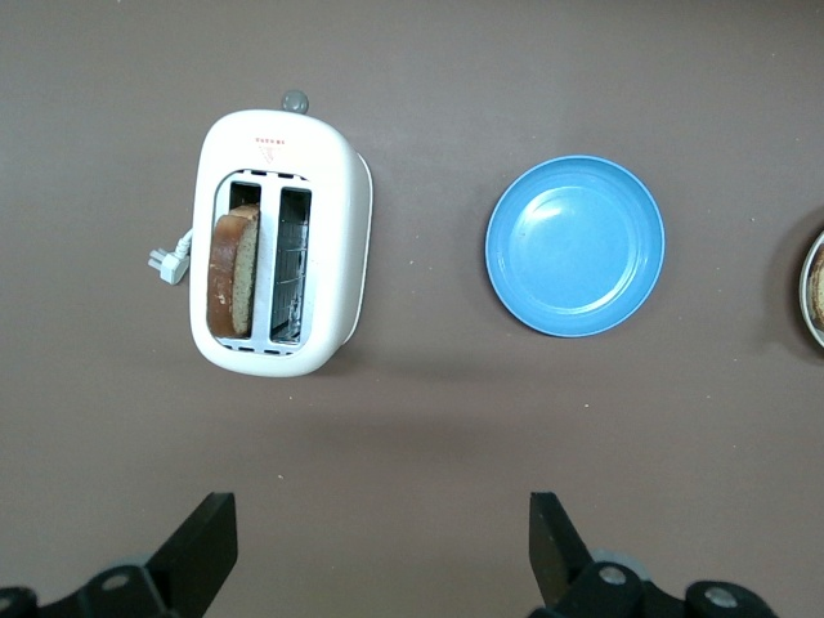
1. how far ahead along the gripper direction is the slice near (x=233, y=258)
around 20.8 cm
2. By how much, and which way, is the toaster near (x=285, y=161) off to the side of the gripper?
left 9.4 cm
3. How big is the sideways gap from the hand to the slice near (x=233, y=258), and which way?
left 12.4 cm
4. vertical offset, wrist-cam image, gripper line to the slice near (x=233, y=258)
up 8.5 cm
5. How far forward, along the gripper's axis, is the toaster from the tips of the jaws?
around 24.4 cm
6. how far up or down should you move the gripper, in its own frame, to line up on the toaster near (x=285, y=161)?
up 16.2 cm
